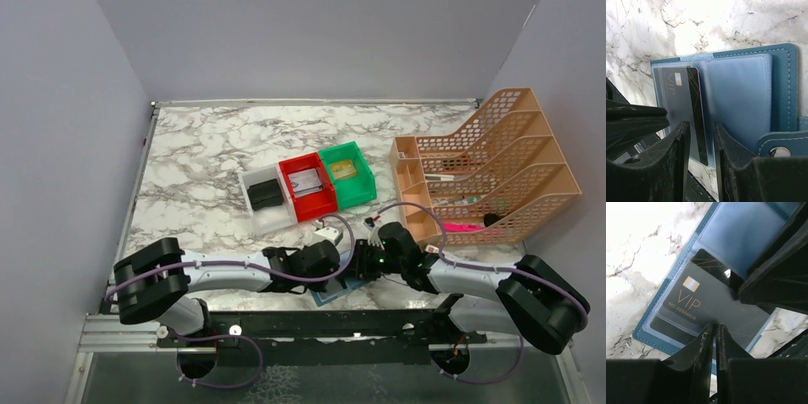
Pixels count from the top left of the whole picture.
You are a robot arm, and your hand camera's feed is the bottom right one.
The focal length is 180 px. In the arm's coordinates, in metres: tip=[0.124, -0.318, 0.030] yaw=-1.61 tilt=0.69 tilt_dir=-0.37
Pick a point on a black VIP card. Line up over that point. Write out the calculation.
Black VIP card: pixel (713, 301)
Spot straight below the gripper: (712, 322)
Error right in the picture ~ 0.002 m
Error up in the picture ~ 0.019 m
Picture right, in the arm's axes = (cos(yaw), sin(yaw)) = (cos(-1.61), sin(-1.61)) = (-0.039, -0.999)
Picture up, in the arm's axes = (-sin(yaw), cos(yaw)) = (0.999, -0.039)
Move = error right * picture right + error up * picture up = 0.002 * (-0.039, -0.999) + 0.019 * (0.999, -0.039) = (0.019, -0.003) m
Goal = tip + move = (0.124, -0.318) + (0.019, -0.003) = (0.143, -0.321) m
Length of the move = sqrt(0.019**2 + (-0.003)**2) = 0.019 m
Lined up before moving (within 0.02 m)? 0.019 < 0.02, so yes
